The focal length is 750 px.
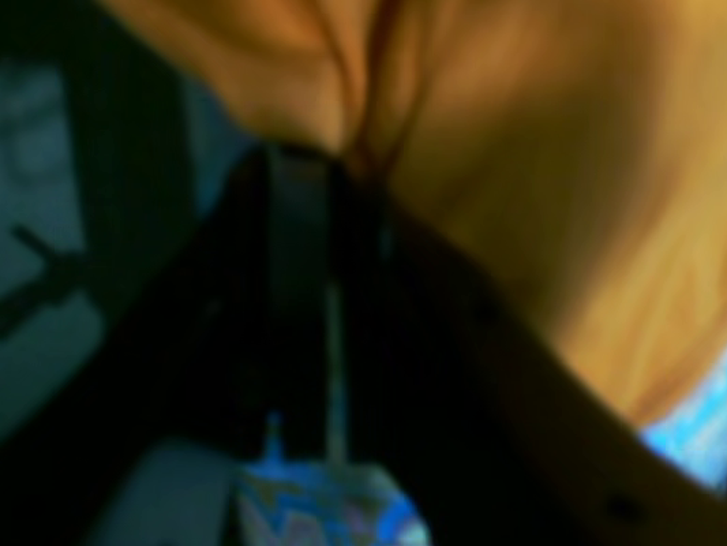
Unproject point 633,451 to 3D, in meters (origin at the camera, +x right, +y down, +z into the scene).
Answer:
(0.023, 0.015, 0.067)

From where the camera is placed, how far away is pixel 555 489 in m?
0.061

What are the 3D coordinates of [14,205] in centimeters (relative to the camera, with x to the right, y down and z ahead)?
(-42.3, -8.2, 87.4)

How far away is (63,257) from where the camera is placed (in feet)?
3.171

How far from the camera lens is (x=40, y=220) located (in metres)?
0.912

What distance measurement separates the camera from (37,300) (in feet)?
3.203

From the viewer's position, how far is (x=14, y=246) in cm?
90.5

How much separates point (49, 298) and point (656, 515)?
1.031m

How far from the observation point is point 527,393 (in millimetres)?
72

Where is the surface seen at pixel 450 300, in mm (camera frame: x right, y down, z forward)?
(10, 3, 85)

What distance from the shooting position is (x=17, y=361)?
1008 millimetres

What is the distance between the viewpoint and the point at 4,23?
755 mm

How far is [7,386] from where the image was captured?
1.021m
